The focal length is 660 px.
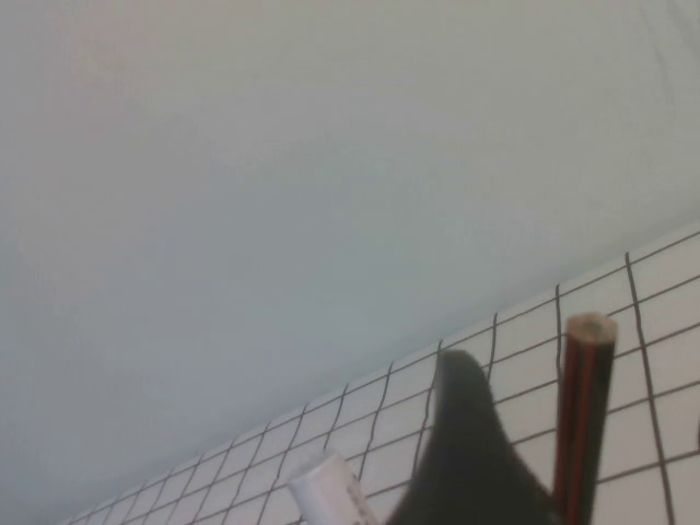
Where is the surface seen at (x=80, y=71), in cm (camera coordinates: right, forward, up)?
(-18.4, 46.9, 14.0)

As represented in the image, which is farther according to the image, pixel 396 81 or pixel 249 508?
pixel 249 508

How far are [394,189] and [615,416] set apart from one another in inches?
8.06

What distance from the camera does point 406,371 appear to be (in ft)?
1.73

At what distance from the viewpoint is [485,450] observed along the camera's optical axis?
6.0cm

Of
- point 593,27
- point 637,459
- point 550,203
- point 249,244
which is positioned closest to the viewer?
point 637,459

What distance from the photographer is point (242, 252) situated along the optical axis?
1.707ft

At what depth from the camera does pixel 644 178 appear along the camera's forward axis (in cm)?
41.8

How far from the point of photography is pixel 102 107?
0.48 m

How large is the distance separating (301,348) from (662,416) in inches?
12.00

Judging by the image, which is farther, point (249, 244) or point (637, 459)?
point (249, 244)

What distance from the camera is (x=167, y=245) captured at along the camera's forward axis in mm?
534

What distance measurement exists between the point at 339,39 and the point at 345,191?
0.344 ft

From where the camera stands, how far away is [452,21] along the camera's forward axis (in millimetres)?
392

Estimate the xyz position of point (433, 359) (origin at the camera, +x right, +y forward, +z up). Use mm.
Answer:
(72, 517, -70)

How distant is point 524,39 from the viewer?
38.9 cm

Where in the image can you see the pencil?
(579, 415)

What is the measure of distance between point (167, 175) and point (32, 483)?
0.47 m
